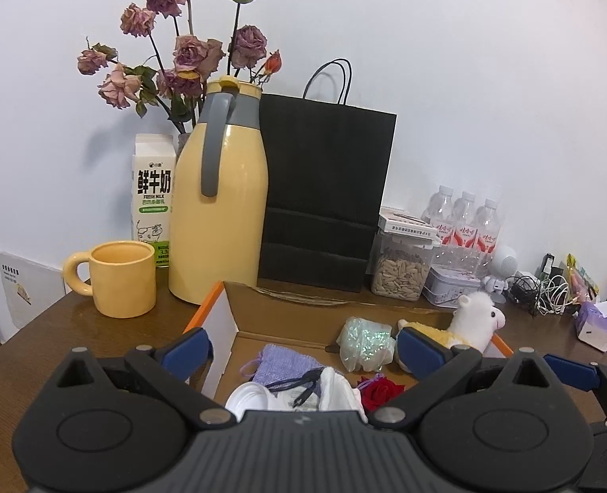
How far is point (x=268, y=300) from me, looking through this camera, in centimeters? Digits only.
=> 33.4
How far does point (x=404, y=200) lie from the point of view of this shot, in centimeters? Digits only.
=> 61.6
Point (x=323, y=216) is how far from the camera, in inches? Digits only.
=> 20.3
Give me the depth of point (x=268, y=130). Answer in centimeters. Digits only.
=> 48.6
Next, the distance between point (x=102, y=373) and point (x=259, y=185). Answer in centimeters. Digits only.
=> 34.9
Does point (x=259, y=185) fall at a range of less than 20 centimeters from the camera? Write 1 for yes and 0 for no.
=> 0
